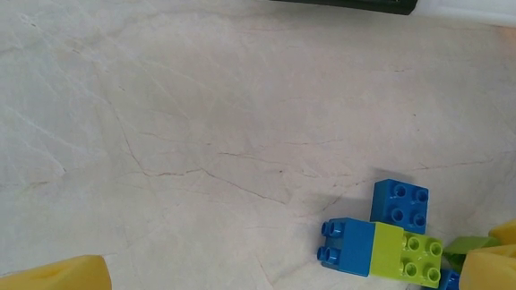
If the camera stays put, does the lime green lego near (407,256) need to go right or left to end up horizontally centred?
Left.
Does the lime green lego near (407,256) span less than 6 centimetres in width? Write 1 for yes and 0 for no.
1
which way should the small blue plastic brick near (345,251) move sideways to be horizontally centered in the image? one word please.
Left.
